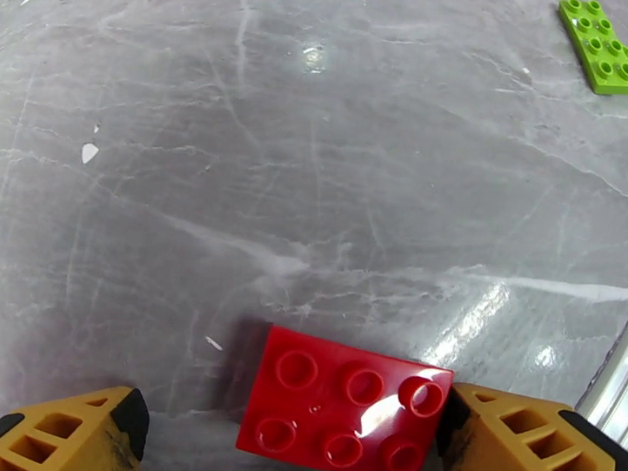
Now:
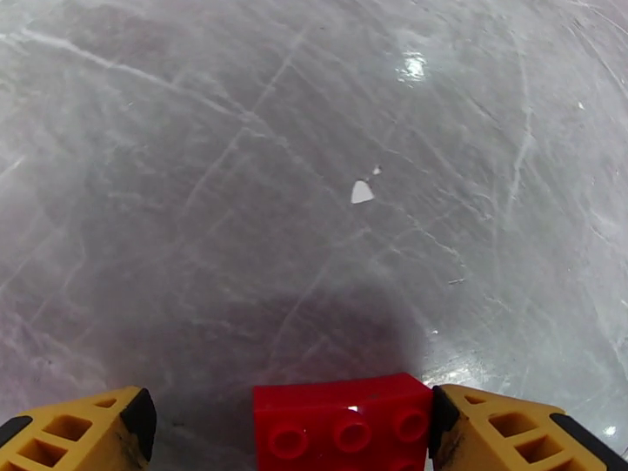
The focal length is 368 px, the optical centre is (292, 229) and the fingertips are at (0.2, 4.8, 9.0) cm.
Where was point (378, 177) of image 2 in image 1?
[98, 132]
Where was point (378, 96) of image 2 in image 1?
[87, 77]
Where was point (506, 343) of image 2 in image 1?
[310, 200]
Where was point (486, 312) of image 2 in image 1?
[258, 181]
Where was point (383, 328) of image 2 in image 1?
[145, 249]
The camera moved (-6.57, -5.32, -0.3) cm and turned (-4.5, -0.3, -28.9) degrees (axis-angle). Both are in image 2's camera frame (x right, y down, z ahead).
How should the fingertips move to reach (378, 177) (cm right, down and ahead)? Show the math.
Match in image 1: (98, 132)
Lens distortion: too large to triangulate
Depth ≈ 10.8 cm
Right of the camera = (x − centre x) × depth ÷ focal length = (378 − 292) × 10.8 ÷ 368 = 2.5 cm
Down from the camera = (y − centre y) × depth ÷ focal length = (177 − 229) × 10.8 ÷ 368 = -1.5 cm
Offset = (right, down, depth) − fingertips = (2.5, -1.5, 10.8) − (0.2, 4.8, 9.0) = (2.3, -6.3, 1.8) cm
Would closing now pinch that exact spot? no
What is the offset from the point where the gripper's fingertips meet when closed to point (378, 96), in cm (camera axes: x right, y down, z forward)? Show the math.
Match in image 1: (87, 77)
Lens distortion: too large to triangulate
Depth ≈ 11.1 cm
Right of the camera ≈ 2.8 cm
Down from the camera ≈ -4.3 cm
Offset = (right, down, depth) − fingertips = (2.8, -4.3, 11.1) − (0.2, 4.8, 9.0) = (2.6, -9.1, 2.1) cm
Would closing now pinch that exact spot? no
